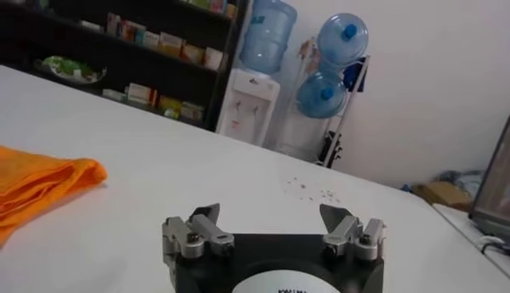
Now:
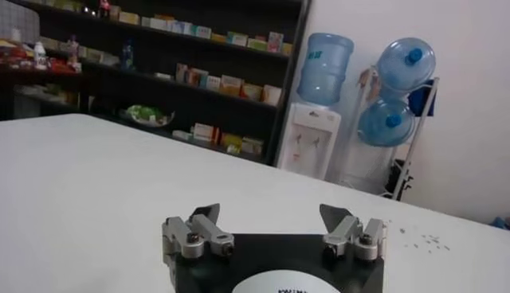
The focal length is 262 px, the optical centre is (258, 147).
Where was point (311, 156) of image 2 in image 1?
[249, 124]
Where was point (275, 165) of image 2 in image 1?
[215, 131]
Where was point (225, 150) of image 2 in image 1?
[164, 114]
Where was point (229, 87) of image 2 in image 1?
[168, 46]
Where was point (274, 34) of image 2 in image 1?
out of view
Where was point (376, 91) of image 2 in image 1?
[315, 64]
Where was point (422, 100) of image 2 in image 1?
[355, 76]
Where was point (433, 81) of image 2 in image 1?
[364, 59]
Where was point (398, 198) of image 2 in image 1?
[328, 166]
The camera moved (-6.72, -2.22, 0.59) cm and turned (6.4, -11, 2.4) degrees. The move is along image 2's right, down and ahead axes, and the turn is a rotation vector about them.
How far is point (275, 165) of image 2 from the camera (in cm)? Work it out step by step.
Match in image 1: (215, 131)
Lens distortion: small
Without the rotation = (215, 131) rotated by (-6.4, 11, -2.4) degrees = (266, 161)
Disparity in x = 266 − 275 = -9 px, too small to triangulate
Depth ≈ 173.5 cm
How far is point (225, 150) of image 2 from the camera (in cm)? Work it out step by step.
Match in image 1: (164, 114)
Lens distortion: small
Without the rotation = (164, 114) rotated by (-6.4, 11, -2.4) degrees = (218, 147)
Disparity in x = 218 − 225 = -7 px, too small to triangulate
Depth ≈ 182.7 cm
